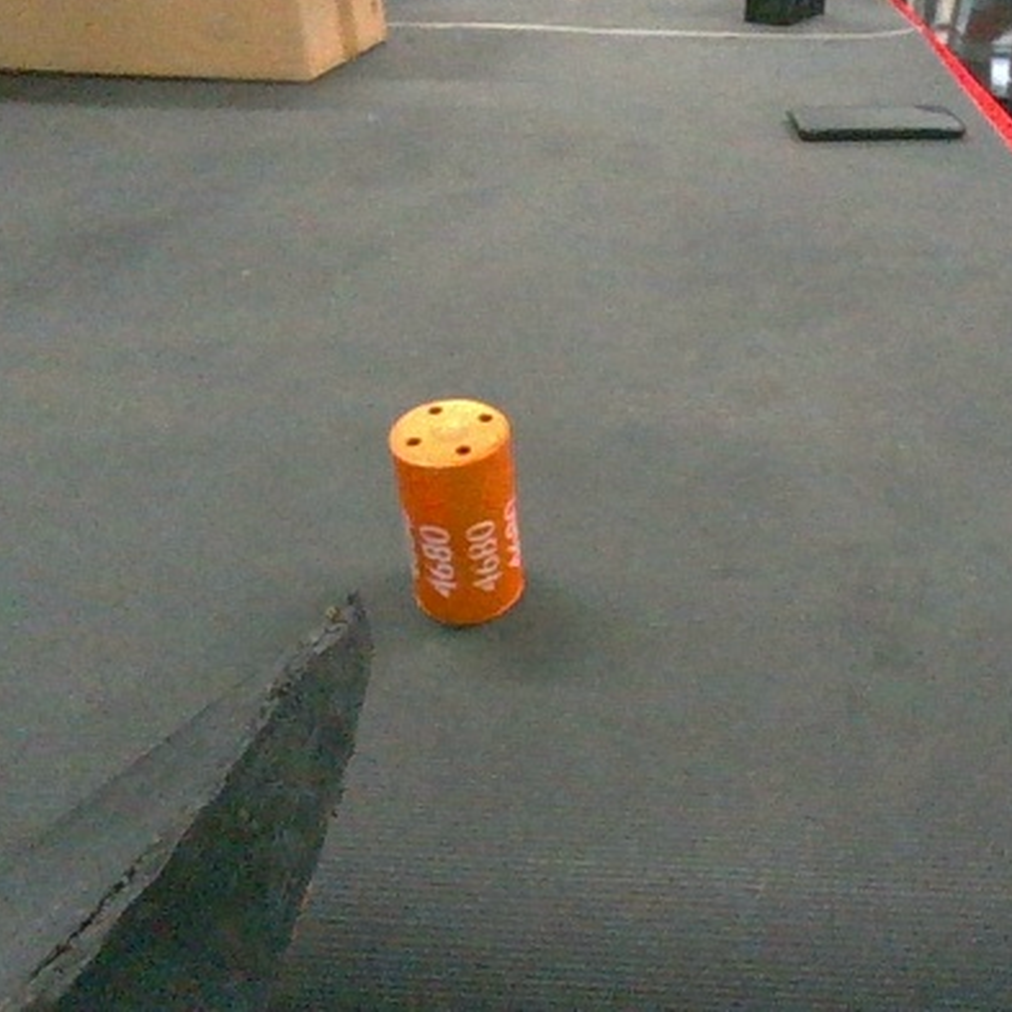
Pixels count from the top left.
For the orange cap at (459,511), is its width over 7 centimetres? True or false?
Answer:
false
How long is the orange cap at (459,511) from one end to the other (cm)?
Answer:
9.1 centimetres
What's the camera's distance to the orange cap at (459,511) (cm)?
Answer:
38.4 centimetres
